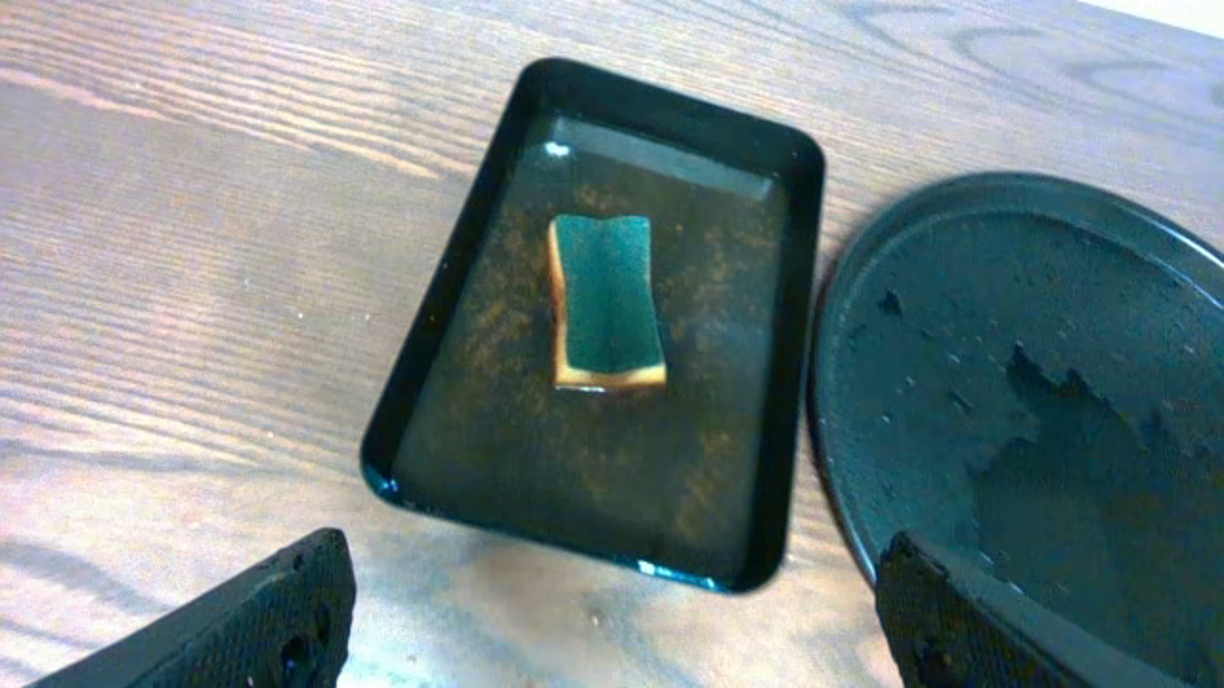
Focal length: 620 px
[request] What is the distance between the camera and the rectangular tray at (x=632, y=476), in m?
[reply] 0.307
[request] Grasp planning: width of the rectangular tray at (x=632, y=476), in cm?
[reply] 19.1
